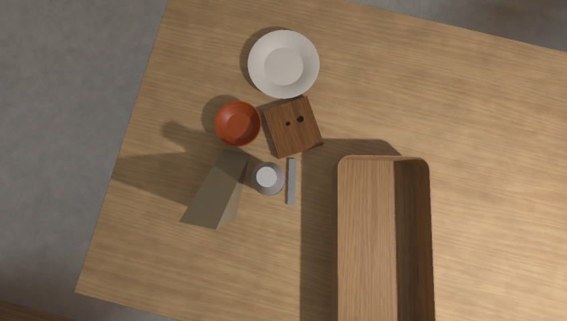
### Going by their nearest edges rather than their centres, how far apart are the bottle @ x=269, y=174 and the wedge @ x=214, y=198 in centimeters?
2.3 cm

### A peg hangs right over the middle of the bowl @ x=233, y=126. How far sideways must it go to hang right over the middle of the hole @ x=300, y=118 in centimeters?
12.0 cm

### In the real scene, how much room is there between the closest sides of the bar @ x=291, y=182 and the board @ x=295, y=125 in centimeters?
0.6 cm

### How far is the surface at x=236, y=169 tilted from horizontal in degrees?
52 deg

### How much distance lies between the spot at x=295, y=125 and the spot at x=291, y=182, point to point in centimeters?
11.2 cm

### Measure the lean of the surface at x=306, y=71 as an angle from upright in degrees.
64 deg

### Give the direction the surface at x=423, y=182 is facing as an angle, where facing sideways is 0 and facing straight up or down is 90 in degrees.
0 deg

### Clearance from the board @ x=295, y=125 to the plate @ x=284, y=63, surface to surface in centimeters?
0.6 cm

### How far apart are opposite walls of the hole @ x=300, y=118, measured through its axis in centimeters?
1.4 cm

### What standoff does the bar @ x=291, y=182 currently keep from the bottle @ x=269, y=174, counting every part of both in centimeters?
0.7 cm

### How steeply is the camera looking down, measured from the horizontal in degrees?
83 deg

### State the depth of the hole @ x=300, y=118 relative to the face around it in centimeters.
1.3 cm

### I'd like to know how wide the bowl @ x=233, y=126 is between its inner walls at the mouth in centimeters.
8.5 cm

